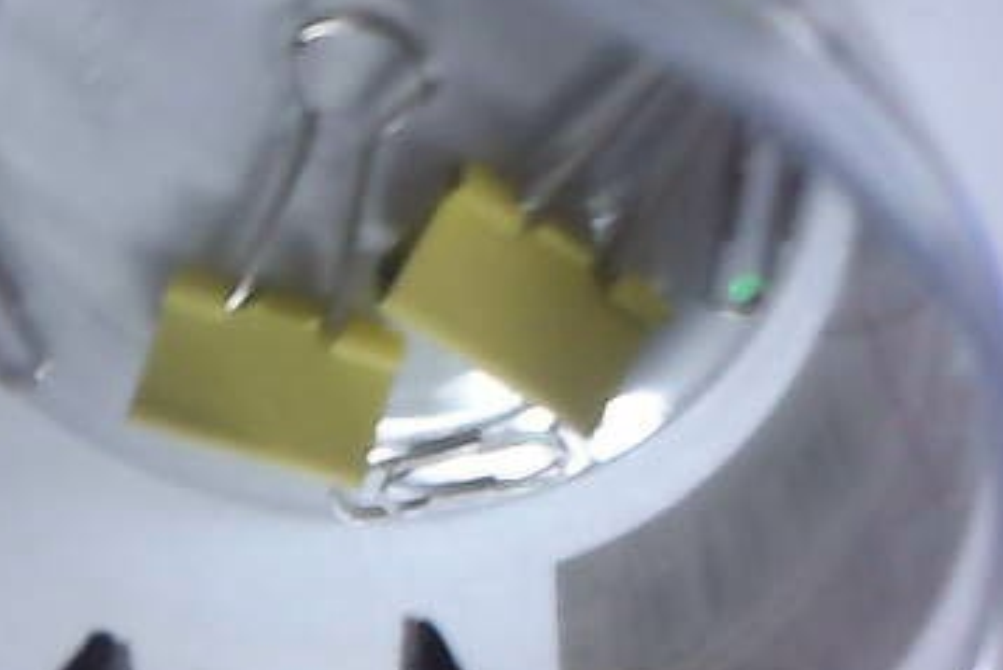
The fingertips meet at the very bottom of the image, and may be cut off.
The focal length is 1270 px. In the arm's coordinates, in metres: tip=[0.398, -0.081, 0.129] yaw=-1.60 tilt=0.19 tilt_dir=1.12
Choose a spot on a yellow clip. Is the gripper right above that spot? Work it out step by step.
Yellow clip: at (497, 284)
Going straight down, the gripper lands at: (368, 380)
Gap right in the picture ≈ 0.013 m
Gap up in the picture ≈ 0.012 m
Picture right, in the arm's axes = (cos(yaw), sin(yaw)) = (cos(-1.60), sin(-1.60)) = (-0.029, -1.000)
Picture up, in the arm's axes = (-sin(yaw), cos(yaw)) = (1.000, -0.029)
Move = gap right × picture right + gap up × picture up = 0.013 × (-0.029, -1.000) + 0.012 × (1.000, -0.029) = (0.012, -0.013) m
Target = tip + move = (0.398, -0.081) + (0.012, -0.013) = (0.410, -0.094) m
Distance to move = √(0.012² + (-0.013)²) = 0.018 m
Lined up (within 0.02 m)? 0.018 < 0.02, so yes
